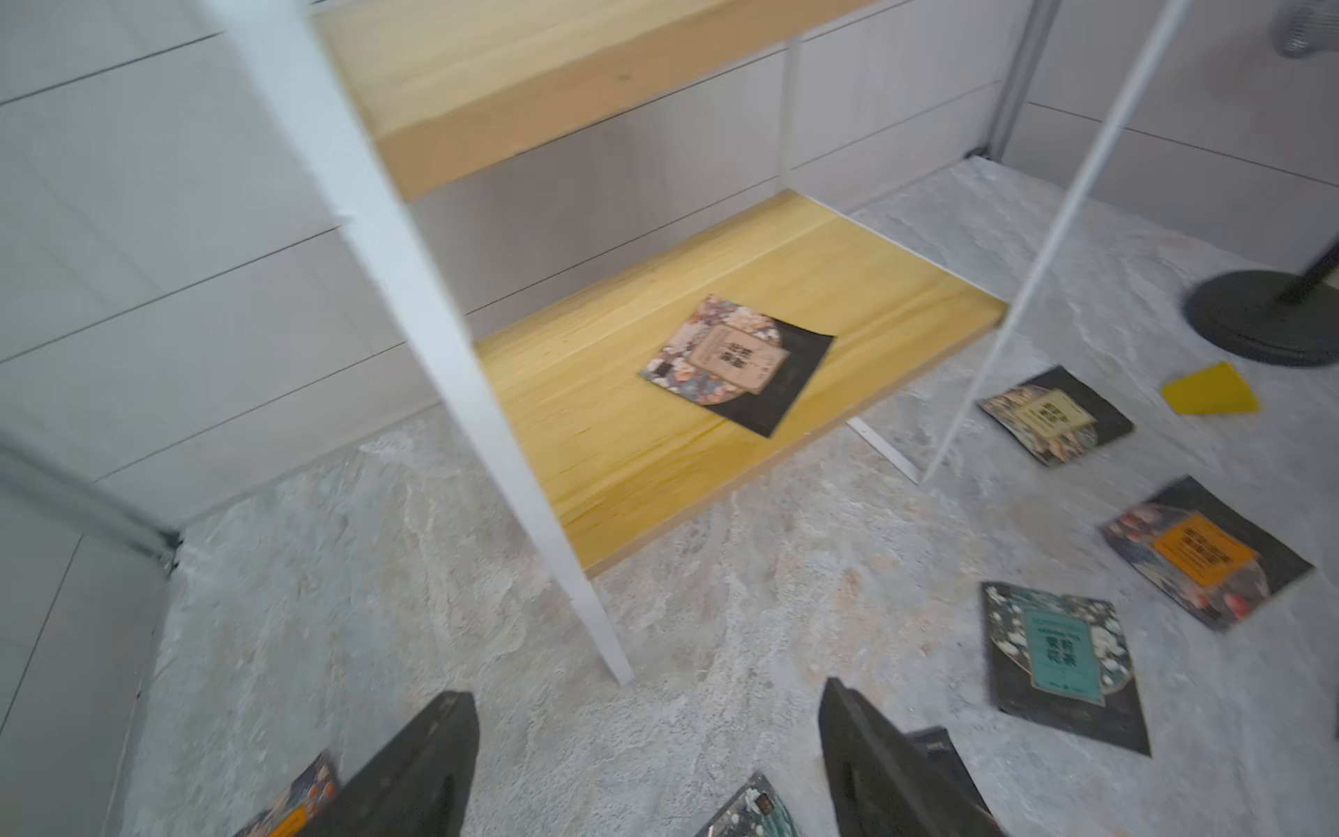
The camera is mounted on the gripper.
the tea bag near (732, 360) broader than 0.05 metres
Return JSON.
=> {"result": true}
